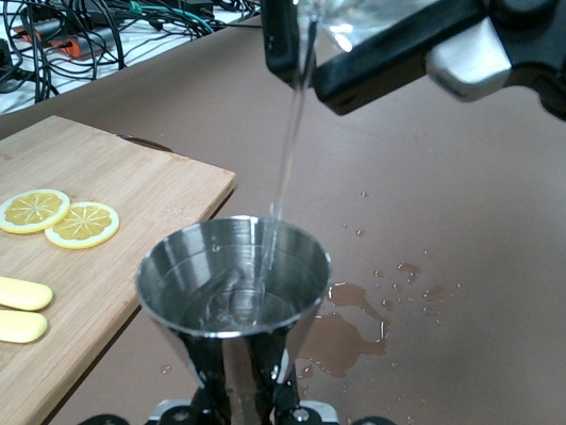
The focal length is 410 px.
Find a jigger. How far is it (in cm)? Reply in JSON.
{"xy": [242, 320], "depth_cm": 12.9}
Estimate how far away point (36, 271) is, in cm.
31.0
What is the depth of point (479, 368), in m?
0.335
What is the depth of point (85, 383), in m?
0.270
